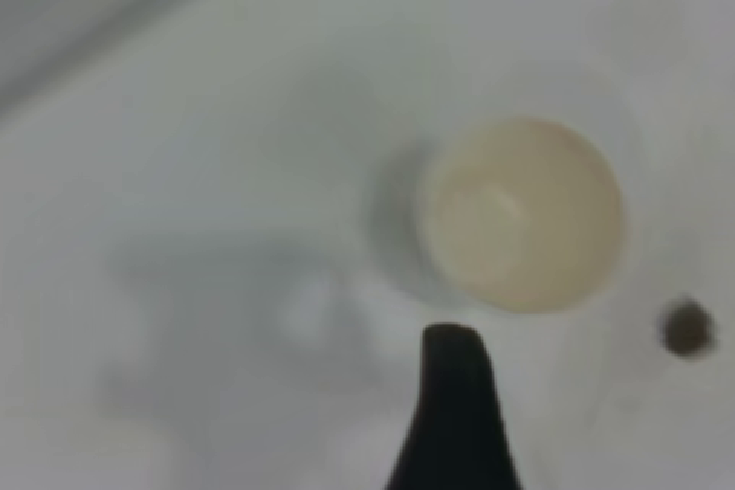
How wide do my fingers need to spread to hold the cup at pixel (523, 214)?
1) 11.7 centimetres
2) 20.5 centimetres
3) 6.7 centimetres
1
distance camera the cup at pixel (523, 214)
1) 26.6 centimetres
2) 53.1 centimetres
2
